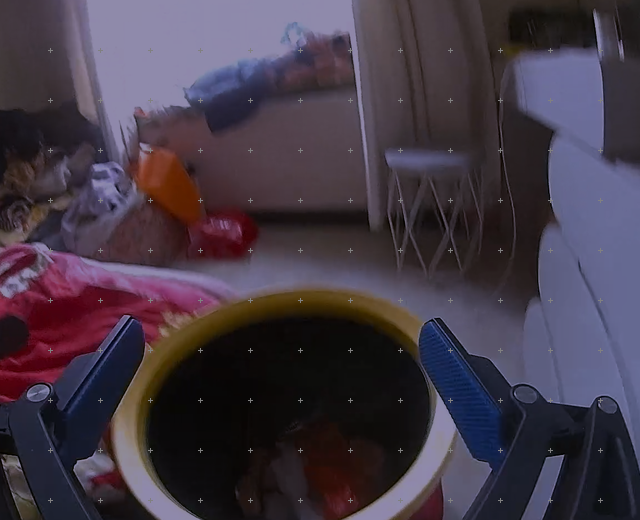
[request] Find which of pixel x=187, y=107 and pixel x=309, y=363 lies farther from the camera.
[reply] pixel x=187, y=107
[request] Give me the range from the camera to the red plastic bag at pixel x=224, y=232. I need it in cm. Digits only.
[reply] 160
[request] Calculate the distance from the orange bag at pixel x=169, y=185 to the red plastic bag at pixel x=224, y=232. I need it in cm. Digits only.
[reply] 37
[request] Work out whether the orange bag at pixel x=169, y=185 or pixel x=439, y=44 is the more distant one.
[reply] orange bag at pixel x=169, y=185
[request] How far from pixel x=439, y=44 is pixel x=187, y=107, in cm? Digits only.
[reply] 131
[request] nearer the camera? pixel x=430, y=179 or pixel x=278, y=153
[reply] pixel x=430, y=179
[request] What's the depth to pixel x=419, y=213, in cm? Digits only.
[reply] 130
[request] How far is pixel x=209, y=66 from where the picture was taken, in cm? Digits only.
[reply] 160
